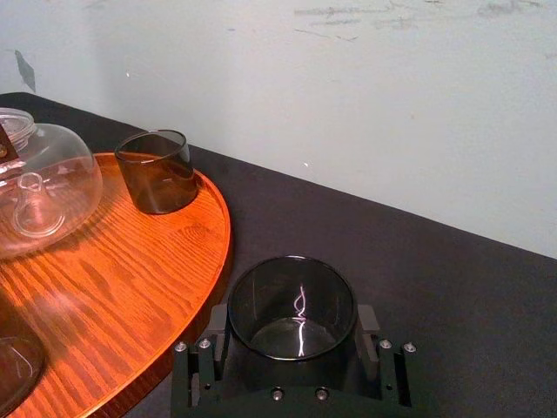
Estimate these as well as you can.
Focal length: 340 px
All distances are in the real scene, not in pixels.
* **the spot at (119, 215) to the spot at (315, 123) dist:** 21.8 centimeters.
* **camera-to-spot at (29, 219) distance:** 27.1 centimeters.
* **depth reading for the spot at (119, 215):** 34.1 centimeters.
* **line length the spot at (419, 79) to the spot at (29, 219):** 33.4 centimeters.
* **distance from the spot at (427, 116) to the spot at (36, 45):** 67.2 centimeters.
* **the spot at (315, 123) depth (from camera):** 35.2 centimeters.
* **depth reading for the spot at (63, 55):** 56.3 centimeters.
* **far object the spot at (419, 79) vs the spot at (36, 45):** The spot at (36, 45).
